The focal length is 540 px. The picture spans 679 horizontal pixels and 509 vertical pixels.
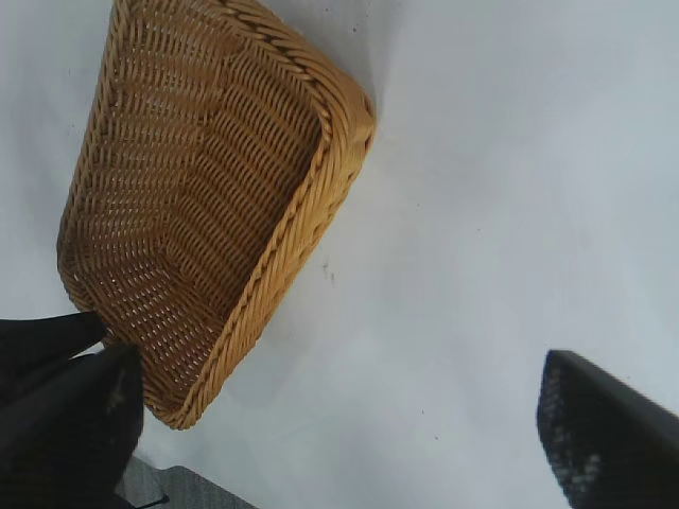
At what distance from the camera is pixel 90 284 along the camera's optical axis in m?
0.390

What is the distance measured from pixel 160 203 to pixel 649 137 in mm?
327

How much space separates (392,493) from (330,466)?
54 millimetres

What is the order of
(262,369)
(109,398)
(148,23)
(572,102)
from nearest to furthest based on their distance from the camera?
(109,398)
(572,102)
(148,23)
(262,369)

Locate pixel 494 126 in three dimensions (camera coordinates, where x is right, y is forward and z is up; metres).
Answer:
(0.074, 0.273, 0.060)

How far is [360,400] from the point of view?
1.195 ft

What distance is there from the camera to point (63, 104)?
0.496 m

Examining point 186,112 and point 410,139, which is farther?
point 186,112

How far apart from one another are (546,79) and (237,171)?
214 millimetres

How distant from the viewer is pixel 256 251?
0.384 metres

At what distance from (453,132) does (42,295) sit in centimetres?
52.0

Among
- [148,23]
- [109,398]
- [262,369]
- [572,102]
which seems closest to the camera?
[109,398]

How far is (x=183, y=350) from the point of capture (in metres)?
0.387

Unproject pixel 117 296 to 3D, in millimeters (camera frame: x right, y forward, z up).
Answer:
(-174, 394, -40)

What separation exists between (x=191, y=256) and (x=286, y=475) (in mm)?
194

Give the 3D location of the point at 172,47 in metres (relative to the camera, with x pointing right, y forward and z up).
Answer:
(-0.110, 0.329, 0.121)

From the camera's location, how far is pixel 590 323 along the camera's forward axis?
267mm

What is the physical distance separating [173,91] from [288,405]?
9.54 inches

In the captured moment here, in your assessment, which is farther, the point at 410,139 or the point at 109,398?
the point at 410,139

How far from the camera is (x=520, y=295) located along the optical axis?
28.4 cm

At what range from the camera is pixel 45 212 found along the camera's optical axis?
553 mm

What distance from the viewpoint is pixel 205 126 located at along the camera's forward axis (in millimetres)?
379

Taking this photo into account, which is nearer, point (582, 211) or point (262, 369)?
point (582, 211)
